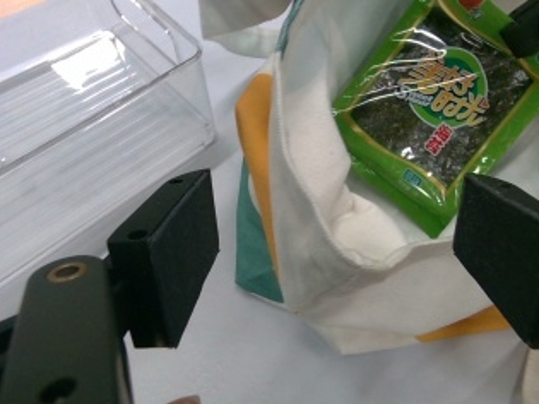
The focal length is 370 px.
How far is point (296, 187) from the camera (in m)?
0.109
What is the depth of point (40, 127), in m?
0.265
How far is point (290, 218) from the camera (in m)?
0.117
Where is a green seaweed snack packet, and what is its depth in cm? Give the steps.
Position in the image: (444, 98)
Edge pixels: (379, 46), (506, 151)
Span in pixels = √((506 − 379)² + (151 − 46)²) = 165 px
True span ≈ 10.5 cm
Depth = focal length × true span ÷ span in pixels = 370 × 10.5 ÷ 165 = 23.5 cm
